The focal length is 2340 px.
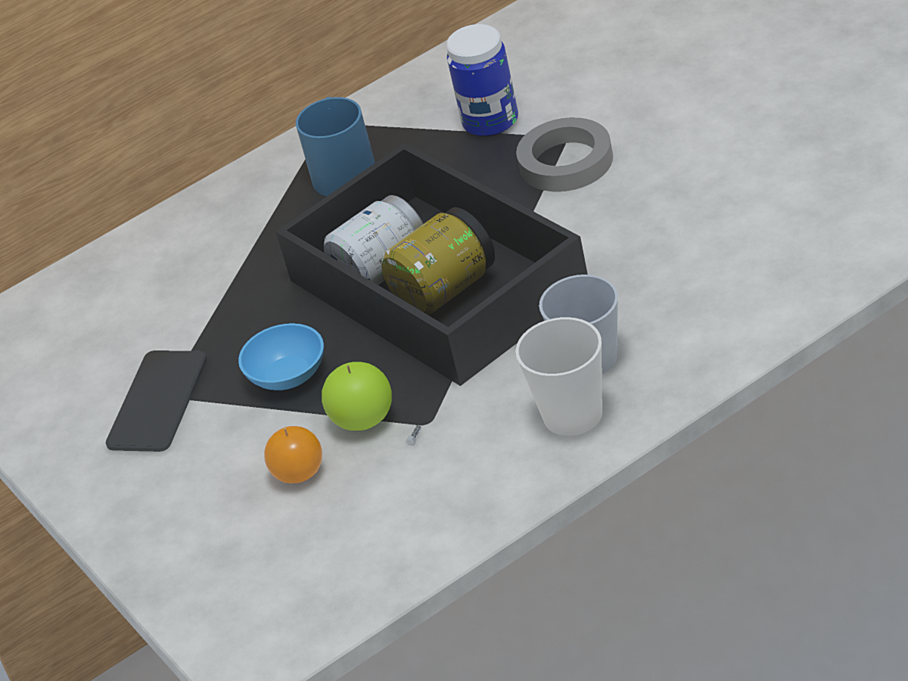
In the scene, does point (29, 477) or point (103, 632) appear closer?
point (29, 477)

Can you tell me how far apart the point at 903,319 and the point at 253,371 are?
1476 mm

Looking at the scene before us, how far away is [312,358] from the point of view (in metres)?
2.606

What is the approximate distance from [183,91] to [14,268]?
0.319 metres

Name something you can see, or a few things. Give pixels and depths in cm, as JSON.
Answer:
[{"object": "jar", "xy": [371, 236], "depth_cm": 263.9}]

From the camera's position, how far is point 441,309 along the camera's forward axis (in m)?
2.636

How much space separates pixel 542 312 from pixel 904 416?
125.8cm

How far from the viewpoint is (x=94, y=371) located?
8.774 feet

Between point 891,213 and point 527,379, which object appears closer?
point 527,379

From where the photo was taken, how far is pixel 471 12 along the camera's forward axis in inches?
130.18

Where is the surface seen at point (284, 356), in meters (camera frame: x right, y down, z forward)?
(-0.191, 0.018, 2.623)

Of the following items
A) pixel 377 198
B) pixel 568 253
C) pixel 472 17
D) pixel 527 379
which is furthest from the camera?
pixel 472 17

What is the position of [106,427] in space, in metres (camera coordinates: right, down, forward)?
(-0.386, 0.097, 2.597)

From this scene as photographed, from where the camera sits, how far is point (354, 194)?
2.730 m

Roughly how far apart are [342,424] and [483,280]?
0.279m

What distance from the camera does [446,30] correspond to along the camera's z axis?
3.295m

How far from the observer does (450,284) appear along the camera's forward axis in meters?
2.596

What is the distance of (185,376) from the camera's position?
8.606 feet
